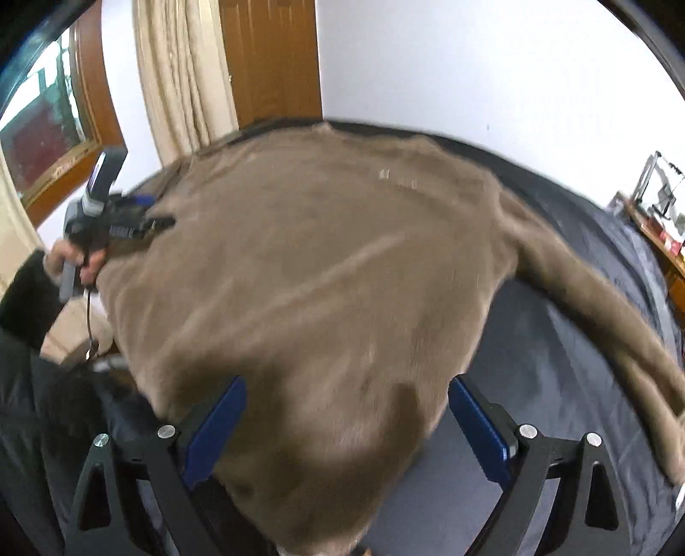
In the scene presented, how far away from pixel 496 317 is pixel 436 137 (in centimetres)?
54.6

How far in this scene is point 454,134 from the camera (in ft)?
4.487

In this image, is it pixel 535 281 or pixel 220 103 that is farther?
pixel 220 103

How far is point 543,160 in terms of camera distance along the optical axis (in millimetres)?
1116

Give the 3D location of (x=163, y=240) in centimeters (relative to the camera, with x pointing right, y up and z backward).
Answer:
(-21.6, 6.8, -25.1)

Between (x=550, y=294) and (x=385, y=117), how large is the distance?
6.058 feet

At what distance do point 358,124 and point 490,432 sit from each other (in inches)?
30.14

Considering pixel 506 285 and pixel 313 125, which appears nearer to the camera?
pixel 506 285

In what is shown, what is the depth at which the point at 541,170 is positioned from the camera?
1.166 m

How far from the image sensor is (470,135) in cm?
131.3

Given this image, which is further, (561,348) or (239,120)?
(239,120)

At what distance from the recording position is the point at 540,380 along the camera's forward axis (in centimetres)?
16.6

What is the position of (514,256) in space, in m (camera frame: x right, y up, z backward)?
(0.179, 0.043, -0.236)

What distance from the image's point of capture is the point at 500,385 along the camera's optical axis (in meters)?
0.168

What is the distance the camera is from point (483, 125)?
121.2 centimetres

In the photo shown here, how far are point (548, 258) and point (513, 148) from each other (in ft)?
5.098

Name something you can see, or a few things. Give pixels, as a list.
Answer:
- bed [570,411]

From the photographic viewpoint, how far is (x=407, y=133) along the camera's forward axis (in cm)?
56.5
